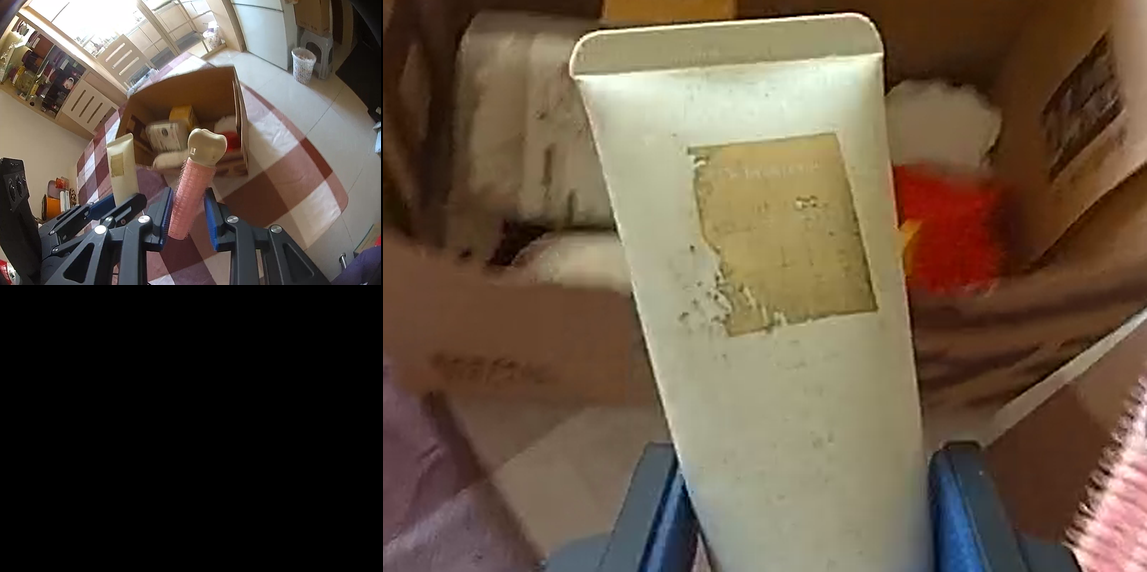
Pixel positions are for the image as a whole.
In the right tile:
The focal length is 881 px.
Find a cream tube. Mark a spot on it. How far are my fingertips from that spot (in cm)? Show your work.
Where the fingertips would meet: pixel (813, 473), depth ≈ 13.1 cm
Cream tube: pixel (781, 345), depth ≈ 10.8 cm
Forward = object depth − fingertip depth = 10.8 − 13.1 = -2.3 cm
Right of the fingertips ≈ -0.4 cm
Down from the fingertips ≈ -2.2 cm
Distance = √(forward² + right² + down²) = √((-2.3)² + (-0.4)² + (-2.2)²) = 3.2 cm
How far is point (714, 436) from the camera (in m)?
0.106
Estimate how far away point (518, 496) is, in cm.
29.2
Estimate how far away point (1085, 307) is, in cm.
21.7
